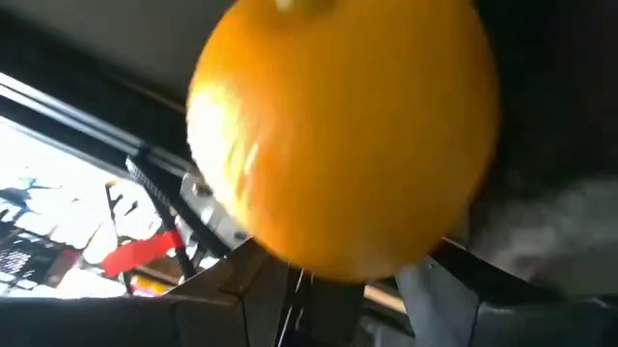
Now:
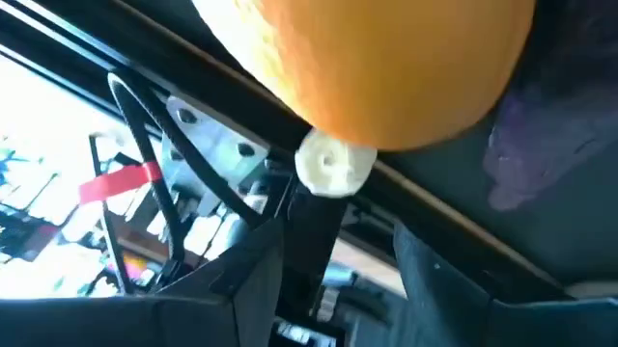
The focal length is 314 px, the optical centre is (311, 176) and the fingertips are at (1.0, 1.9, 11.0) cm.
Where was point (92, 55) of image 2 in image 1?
[113, 139]
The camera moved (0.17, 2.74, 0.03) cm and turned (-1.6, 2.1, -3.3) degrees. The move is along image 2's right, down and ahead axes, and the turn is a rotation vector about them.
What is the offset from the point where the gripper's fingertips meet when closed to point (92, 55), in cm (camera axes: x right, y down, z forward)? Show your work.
Match in image 1: (113, 139)
Lens distortion: small
Without the rotation = (113, 139) rotated by (1.6, -2.1, 3.3) degrees = (98, 117)
Disparity in y = 117 - 55 = 62 px
Pixels from centre = 117 - 176 = -59 px
Depth = (focal length × move down - pixels from centre × move ahead) / disparity = (314 × 2.74 - (-59) × 0.03) / 62 = (860.36 - (-1.77)) / 62 = 862.13 / 62 = 13.9 cm
Right of the camera ≈ -9.9 cm
Down from the camera ≈ -5.5 cm
Offset = (right, down, depth) - fingertips = (-9.9, -5.5, 13.9) - (1.0, 1.9, 11.0) = (-10.9, -7.4, 2.9) cm
Is that point where the fingertips would close? no
